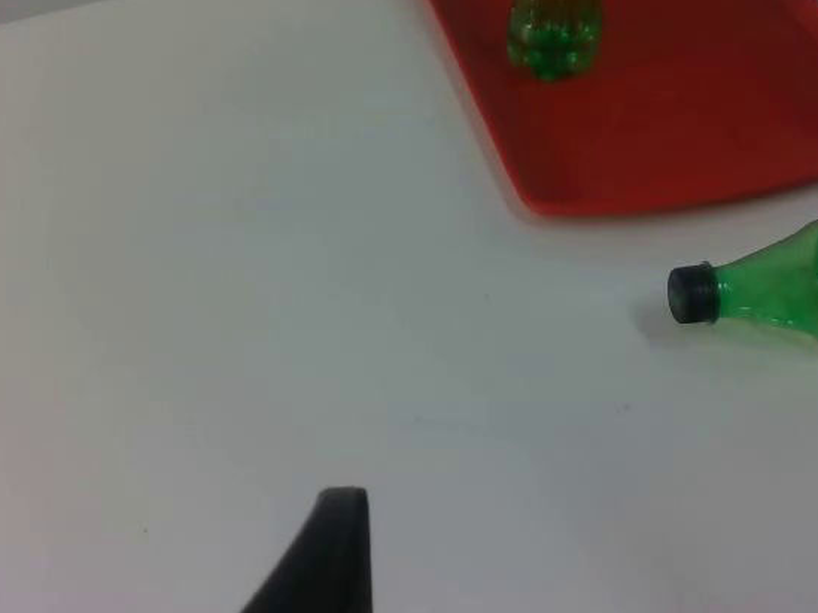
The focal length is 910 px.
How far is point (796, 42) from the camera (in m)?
0.63
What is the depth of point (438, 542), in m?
0.42
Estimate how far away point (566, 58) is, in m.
0.61
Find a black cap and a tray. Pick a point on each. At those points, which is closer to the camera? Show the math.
Black cap: at (693, 285), depth ≈ 45.5 cm
Tray: at (723, 91), depth ≈ 60.3 cm
Depths: 45.5 < 60.3
Answer: black cap
